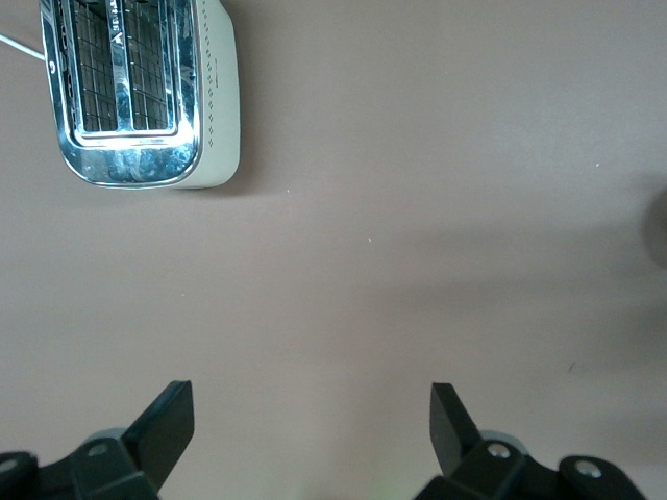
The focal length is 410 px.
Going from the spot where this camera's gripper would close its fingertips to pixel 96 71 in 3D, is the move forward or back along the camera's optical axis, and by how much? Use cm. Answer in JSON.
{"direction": "forward", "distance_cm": 26.3}

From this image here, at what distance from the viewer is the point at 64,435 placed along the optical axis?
0.658m

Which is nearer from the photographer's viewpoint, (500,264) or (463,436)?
(463,436)

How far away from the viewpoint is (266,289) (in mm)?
614

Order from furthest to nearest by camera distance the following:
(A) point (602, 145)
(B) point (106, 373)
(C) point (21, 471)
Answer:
(B) point (106, 373), (A) point (602, 145), (C) point (21, 471)

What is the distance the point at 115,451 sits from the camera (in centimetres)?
10.4

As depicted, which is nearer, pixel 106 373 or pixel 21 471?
pixel 21 471

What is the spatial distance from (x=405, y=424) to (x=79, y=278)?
1.833ft

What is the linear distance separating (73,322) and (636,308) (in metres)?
0.868

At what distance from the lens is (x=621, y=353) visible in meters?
0.618

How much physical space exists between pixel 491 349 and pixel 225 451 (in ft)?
1.501

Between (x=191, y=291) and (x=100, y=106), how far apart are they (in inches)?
11.27

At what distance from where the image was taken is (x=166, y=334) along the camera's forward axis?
628 millimetres

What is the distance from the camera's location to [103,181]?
420mm

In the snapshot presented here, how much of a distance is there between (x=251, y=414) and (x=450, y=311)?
0.354m

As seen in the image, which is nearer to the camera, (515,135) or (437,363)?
(515,135)

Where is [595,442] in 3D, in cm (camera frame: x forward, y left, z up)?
(64.2, -41.5, -30.1)

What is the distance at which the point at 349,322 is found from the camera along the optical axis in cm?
61.9

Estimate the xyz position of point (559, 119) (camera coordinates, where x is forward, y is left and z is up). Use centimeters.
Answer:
(56.6, -31.4, 19.1)

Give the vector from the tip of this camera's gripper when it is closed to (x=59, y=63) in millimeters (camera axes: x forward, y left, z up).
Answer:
(237, 267, 254)

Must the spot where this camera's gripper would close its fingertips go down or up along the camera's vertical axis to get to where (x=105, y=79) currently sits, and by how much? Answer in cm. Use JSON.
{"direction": "up", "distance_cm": 25.4}

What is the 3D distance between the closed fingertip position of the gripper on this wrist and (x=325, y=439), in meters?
0.541

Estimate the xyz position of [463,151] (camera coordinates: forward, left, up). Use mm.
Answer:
(575, -181, 147)

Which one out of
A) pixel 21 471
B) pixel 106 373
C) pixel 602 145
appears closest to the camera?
pixel 21 471

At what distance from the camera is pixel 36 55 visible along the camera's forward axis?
56.3 cm

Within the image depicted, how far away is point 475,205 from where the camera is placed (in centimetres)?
58.7

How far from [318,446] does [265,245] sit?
1.108ft
